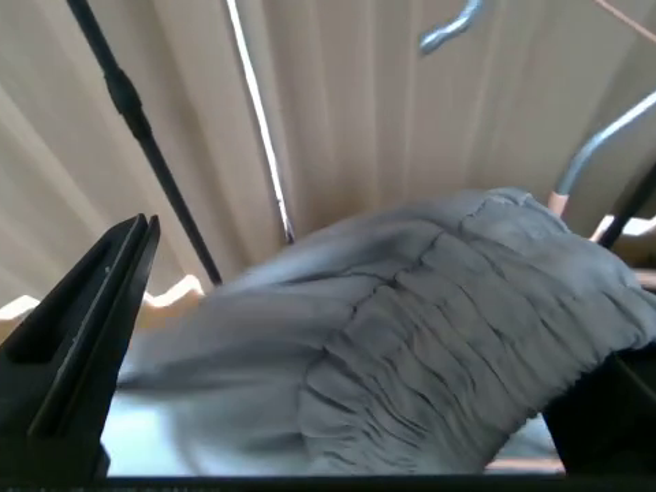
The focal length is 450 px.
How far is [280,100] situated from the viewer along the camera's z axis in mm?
771

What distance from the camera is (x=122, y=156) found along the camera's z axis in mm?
828

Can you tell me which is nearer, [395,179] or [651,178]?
[651,178]

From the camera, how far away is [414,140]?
2.996 ft

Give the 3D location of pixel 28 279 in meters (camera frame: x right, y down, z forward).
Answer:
(-0.826, 0.092, 1.146)

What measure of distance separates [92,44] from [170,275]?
857 mm

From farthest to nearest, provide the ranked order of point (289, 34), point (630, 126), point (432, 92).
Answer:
point (630, 126) → point (432, 92) → point (289, 34)

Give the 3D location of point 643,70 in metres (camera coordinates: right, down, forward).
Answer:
(0.547, -0.308, 0.839)

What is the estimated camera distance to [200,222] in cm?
102.9

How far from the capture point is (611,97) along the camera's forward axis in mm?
876

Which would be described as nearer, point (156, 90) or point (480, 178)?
point (156, 90)

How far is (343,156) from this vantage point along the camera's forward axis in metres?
0.916

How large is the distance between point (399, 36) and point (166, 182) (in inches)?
17.04

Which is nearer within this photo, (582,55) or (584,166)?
(582,55)

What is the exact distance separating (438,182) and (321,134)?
0.997 feet

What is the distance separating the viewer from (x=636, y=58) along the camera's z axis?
810 millimetres

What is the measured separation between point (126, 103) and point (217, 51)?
0.210 m

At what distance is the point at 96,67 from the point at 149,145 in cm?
22.3

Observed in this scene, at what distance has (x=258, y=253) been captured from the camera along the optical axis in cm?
117.4

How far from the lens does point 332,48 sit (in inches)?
28.19

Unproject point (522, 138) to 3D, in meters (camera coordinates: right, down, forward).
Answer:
(0.390, -0.219, 0.949)

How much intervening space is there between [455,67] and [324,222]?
1.504ft

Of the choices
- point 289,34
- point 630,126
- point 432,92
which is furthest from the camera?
point 630,126
